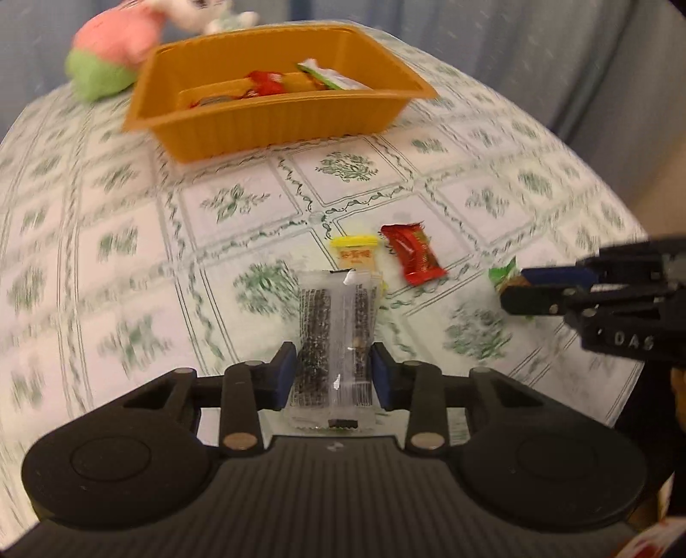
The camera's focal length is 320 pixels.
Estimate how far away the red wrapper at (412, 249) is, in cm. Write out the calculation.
Real size ≈ 4.3 cm
Edge pixels: (399, 224), (428, 280)
Size in the image = √((428 - 399)² + (280 - 224)²) = 63 px
Distance = focal length · real size / size in the image = 320 · 4.3 / 63 = 21.8 cm
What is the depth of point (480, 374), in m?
0.09
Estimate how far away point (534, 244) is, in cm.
24.3
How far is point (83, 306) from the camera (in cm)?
17.2
